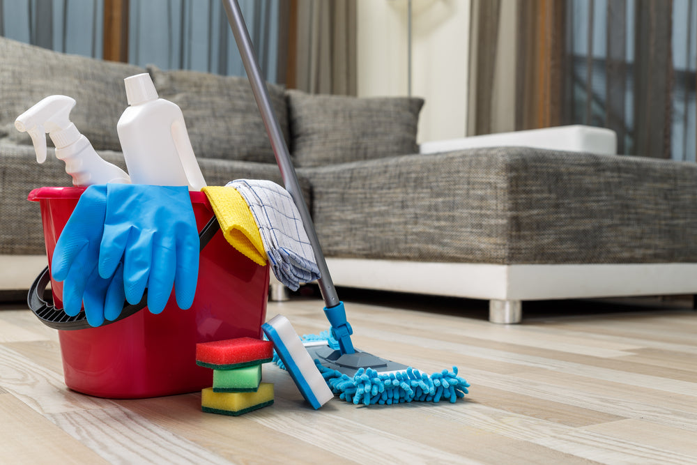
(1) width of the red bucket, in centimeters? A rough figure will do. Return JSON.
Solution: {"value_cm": 26}
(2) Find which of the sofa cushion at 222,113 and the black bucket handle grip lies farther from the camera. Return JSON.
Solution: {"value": "sofa cushion"}
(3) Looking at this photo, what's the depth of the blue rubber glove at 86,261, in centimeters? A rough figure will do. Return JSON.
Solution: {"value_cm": 125}
